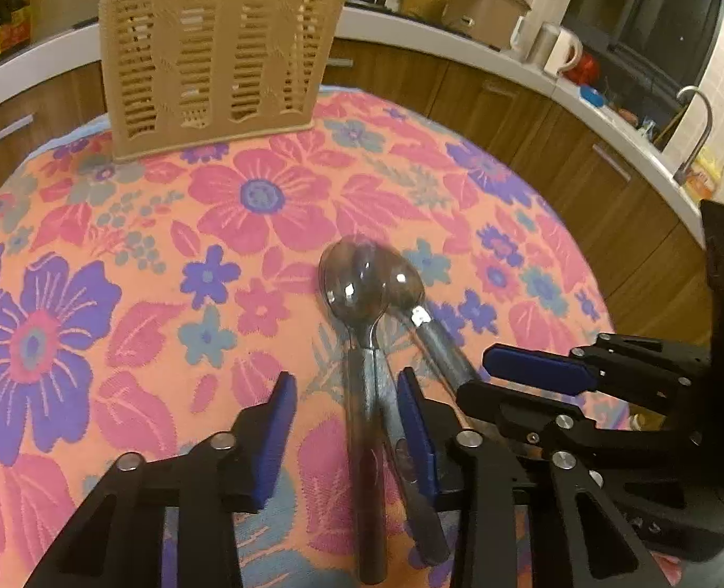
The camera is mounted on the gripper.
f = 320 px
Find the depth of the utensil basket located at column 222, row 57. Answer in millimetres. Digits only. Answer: 170
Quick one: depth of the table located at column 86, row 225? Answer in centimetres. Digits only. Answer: 14.9
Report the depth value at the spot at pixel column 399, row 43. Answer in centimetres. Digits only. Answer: 41.8
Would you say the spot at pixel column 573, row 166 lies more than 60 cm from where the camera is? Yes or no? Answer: yes
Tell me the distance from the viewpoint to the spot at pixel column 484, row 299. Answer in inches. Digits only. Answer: 8.0
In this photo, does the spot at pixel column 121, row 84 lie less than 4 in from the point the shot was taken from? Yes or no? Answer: no
